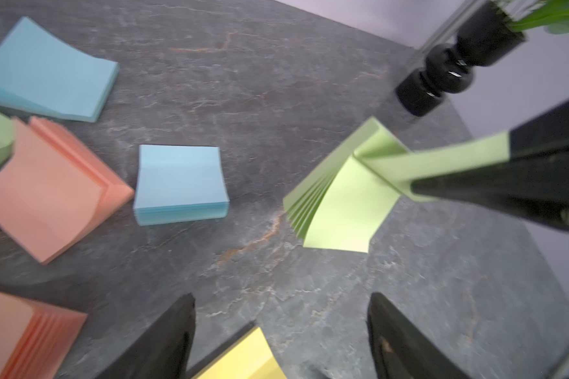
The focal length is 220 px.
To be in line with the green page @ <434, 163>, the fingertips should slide 74 millimetres to the right.
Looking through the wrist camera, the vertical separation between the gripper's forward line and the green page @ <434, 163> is 50 millimetres up.
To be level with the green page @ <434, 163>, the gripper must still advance 32 millimetres.
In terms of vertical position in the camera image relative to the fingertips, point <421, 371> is further down.
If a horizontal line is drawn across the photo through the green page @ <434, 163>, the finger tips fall below it.
